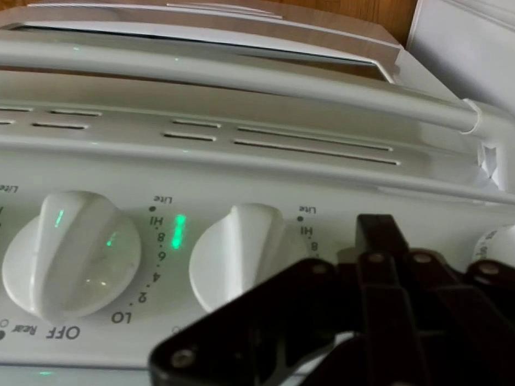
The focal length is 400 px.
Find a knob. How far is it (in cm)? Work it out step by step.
Position in the image: (236, 247)
Edge pixels: (190, 280), (282, 221)
Apparent size = √((282 - 190)² + (280 - 221)²) = 109 px
Physical size ≈ 4.4 cm
Depth = focal length × physical size / apparent size = 400 × 4.4 / 109 = 16.1 cm
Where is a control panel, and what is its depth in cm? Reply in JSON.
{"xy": [110, 170], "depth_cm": 20.4}
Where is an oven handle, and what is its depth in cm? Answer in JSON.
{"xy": [208, 74], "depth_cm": 22.0}
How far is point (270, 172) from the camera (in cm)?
22.9
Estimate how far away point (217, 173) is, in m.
0.21
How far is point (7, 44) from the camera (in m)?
0.21
